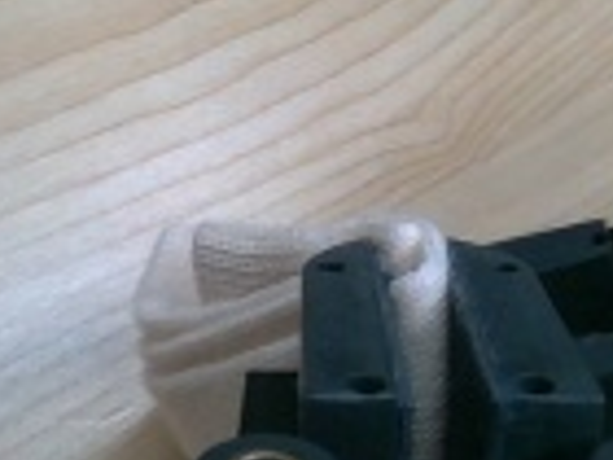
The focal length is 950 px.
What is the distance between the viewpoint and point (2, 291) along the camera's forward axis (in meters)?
0.160

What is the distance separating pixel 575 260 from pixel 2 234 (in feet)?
0.322

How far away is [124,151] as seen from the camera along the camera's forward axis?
18.9cm

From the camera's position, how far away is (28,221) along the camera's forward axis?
170 mm

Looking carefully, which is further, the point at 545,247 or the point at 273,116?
the point at 273,116

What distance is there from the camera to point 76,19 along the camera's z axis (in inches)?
8.08

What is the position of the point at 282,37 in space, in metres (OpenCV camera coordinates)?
(-0.006, -0.045, 0.227)

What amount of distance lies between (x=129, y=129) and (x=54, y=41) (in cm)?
2.6

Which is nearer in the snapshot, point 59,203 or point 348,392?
point 348,392

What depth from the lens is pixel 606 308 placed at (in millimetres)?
159

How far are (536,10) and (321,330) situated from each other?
0.735 ft

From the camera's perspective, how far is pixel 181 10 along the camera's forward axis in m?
0.220

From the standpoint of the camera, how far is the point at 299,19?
0.767 feet

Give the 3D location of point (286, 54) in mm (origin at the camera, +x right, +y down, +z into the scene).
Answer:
(-5, -41, 225)

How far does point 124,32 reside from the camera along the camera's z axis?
208mm

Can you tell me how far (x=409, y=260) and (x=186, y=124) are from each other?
0.387 ft

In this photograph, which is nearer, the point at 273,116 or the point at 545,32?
the point at 273,116
